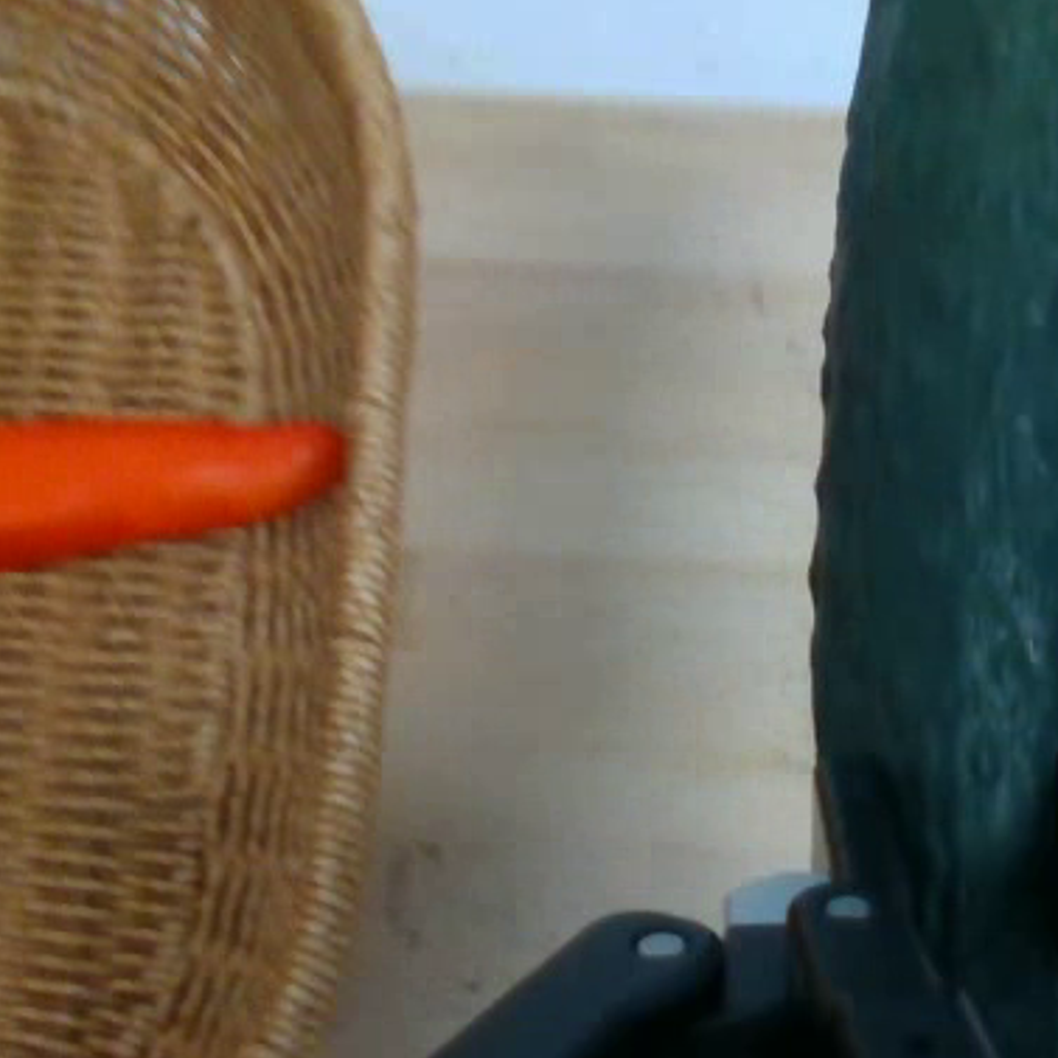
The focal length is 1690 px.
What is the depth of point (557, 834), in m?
0.371
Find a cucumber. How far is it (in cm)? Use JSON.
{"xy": [975, 495], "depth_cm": 17.8}
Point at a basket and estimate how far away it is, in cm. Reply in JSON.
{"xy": [108, 916], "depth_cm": 35.9}
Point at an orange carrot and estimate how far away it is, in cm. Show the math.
Location: (54, 500)
Opposite edges: (52, 419), (79, 557)
Span in pixels = √((79 − 52)² + (557 − 419)²) = 141 px
Actual span ≈ 3.0 cm
Depth = focal length × actual span ÷ span in pixels = 1690 × 3.0 ÷ 141 = 36.0 cm
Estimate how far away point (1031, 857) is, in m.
0.182
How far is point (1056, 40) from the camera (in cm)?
17.6
